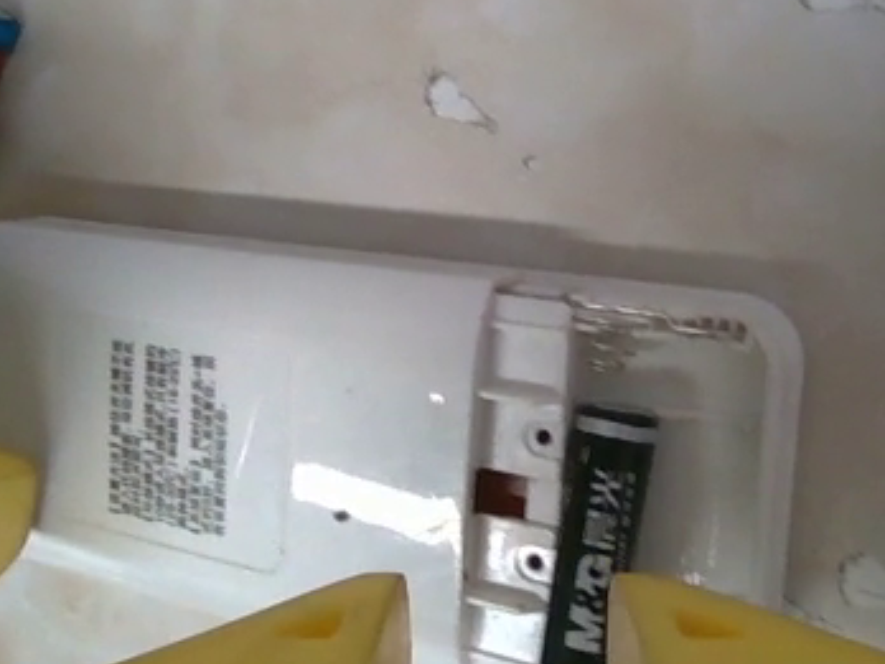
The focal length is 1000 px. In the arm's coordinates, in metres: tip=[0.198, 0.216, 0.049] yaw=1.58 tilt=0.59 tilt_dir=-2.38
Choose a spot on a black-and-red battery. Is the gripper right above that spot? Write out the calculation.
Black-and-red battery: pixel (586, 566)
Where the gripper would land: (601, 539)
Gap right in the image ≈ -0.002 m
Gap up in the image ≈ -0.003 m
Image right, in the arm's axes = (cos(yaw), sin(yaw)) = (cos(1.58), sin(1.58)) = (-0.009, 1.000)
Image up, in the arm's axes = (-sin(yaw), cos(yaw)) = (-1.000, -0.009)
Move = gap right × image right + gap up × image up = -0.002 × (-0.009, 1.000) + (-0.003) × (-1.000, -0.009) = (0.003, -0.002) m
Target = tip + move = (0.198, 0.216) + (0.003, -0.002) = (0.201, 0.214) m
Length of the move = √(0.003² + (-0.002)²) = 0.004 m
Lined up (within 0.02 m)? 0.004 < 0.02, so yes
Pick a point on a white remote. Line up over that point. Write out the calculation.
White remote: pixel (199, 362)
Where the gripper would land: (601, 539)
Gap right in the image ≈ -0.057 m
Gap up in the image ≈ 0.019 m
Image right, in the arm's axes = (cos(yaw), sin(yaw)) = (cos(1.58), sin(1.58)) = (-0.009, 1.000)
Image up, in the arm's axes = (-sin(yaw), cos(yaw)) = (-1.000, -0.009)
Move = gap right × image right + gap up × image up = -0.057 × (-0.009, 1.000) + 0.019 × (-1.000, -0.009) = (-0.018, -0.057) m
Target = tip + move = (0.198, 0.216) + (-0.018, -0.057) = (0.180, 0.159) m
Length of the move = √((-0.018)² + (-0.057)²) = 0.060 m
Already lined up (within 0.02 m)? 0.060 ≥ 0.02, so no
